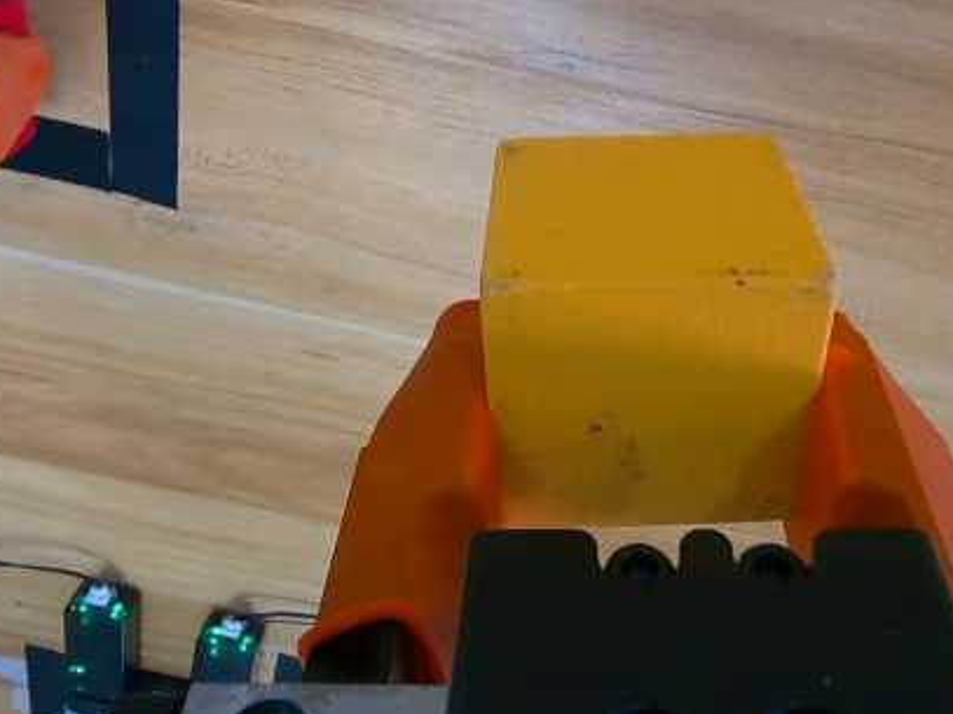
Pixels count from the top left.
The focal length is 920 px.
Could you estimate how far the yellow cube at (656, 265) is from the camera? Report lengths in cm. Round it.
11cm, roughly.
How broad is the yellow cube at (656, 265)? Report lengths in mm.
I'd estimate 43mm.
